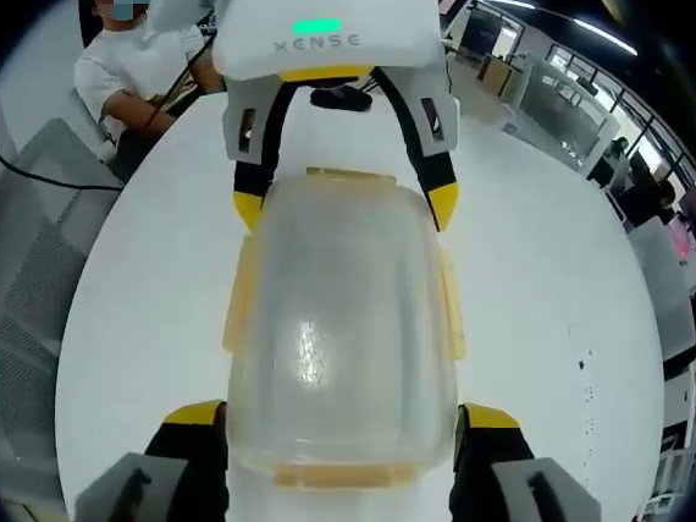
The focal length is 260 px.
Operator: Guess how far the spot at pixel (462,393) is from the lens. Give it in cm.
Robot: 17.0 cm
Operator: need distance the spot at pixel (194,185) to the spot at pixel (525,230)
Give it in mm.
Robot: 409 mm
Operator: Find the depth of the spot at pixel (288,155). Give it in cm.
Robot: 28.4 cm
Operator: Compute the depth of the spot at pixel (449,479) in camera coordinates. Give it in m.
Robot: 0.131 m
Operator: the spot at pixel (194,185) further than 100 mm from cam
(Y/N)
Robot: Y
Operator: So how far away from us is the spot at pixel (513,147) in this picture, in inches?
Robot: 16.2 in
